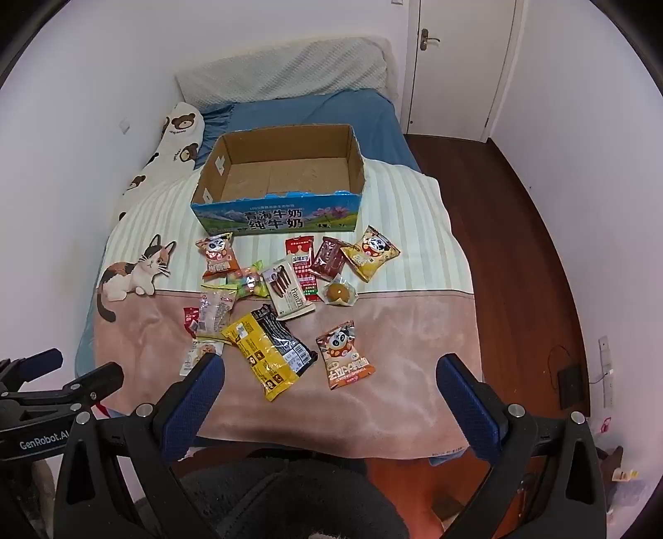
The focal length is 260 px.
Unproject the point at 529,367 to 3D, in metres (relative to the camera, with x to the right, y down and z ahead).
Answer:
(1.102, 0.488, 1.070)

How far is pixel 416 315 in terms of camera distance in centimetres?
48.4

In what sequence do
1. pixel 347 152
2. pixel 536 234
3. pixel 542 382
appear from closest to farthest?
pixel 347 152 < pixel 542 382 < pixel 536 234

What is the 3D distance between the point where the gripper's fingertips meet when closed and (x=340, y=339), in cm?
33.2

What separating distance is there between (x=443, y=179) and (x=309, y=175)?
1430 millimetres

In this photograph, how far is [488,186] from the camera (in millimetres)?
1629

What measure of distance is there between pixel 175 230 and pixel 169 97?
67.78 inches

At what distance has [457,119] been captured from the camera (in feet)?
5.576

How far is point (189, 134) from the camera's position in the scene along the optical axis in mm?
1222

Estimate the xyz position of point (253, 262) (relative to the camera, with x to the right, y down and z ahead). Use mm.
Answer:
(-170, -40, 527)

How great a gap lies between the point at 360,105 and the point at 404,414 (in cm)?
163.9

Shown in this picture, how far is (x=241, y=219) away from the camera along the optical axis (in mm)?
488

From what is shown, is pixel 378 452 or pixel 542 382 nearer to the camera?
pixel 378 452

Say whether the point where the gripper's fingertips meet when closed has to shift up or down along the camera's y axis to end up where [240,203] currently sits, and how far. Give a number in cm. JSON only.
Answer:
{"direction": "up", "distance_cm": 18.2}

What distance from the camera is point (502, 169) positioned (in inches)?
68.17

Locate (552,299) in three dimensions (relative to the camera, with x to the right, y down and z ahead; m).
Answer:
(1.440, 0.121, 1.229)

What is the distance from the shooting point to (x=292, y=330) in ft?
1.616

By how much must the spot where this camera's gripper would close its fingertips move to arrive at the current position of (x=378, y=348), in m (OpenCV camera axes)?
(0.083, 0.088, 0.332)

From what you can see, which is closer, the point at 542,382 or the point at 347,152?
the point at 347,152

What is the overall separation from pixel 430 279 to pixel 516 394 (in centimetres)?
111.5

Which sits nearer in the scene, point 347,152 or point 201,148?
point 347,152

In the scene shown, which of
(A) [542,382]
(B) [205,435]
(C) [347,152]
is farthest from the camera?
(A) [542,382]

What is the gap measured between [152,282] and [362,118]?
136.1cm

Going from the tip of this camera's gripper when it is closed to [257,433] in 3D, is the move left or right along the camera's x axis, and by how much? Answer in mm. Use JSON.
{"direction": "left", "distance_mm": 141}

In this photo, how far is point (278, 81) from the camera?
140.3 centimetres

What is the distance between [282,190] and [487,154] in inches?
84.71

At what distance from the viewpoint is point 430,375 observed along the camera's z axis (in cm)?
43.6
